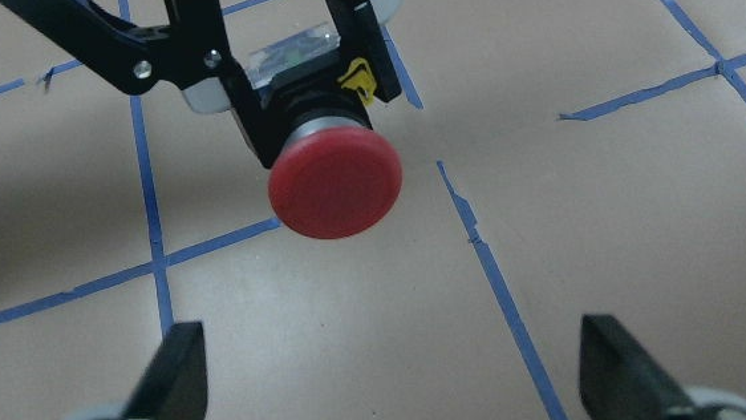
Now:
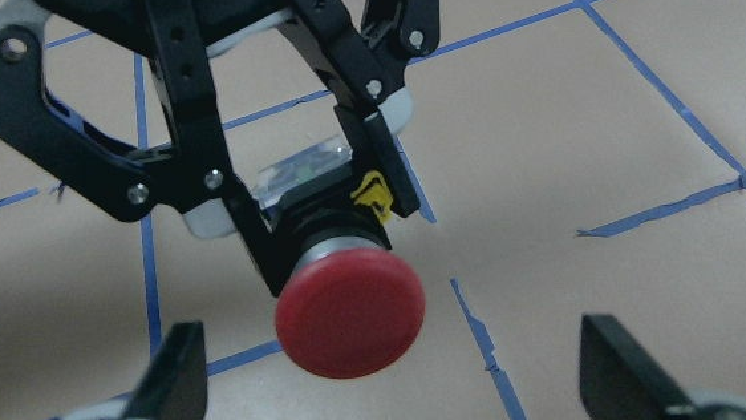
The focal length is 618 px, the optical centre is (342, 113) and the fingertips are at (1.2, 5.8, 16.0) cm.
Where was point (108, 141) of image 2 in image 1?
[111, 18]
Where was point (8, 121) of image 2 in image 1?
out of view
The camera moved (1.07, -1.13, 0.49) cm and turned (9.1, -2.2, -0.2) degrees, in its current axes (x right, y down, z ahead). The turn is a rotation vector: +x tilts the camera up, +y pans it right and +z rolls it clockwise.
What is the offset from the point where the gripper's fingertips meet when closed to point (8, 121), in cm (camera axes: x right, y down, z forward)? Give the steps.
In image 1: out of view, so can't triangulate
Estimated depth ≈ 15.9 cm
Right of the camera = (x - centre x) · depth / focal length = (8 - 342) · 15.9 / 618 = -8.6 cm
Down from the camera = (y - centre y) · depth / focal length = (121 - 113) · 15.9 / 618 = 0.2 cm
From the fingertips = (right, down, depth) - fingertips = (-8.6, 0.2, 15.9) - (1.2, 5.8, 16.0) = (-9.8, -5.6, -0.1) cm
If I closed now, would that point be between the fingertips? no
